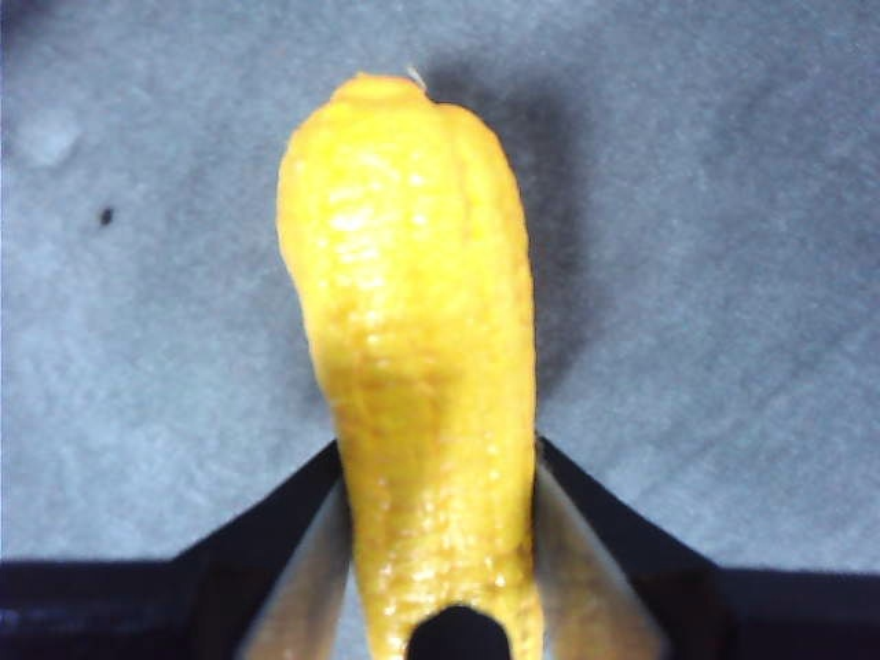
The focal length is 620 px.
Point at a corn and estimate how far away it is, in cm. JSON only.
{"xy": [411, 400], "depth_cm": 9.7}
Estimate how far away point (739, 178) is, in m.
0.130
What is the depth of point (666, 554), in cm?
8.7
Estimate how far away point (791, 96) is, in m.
0.127
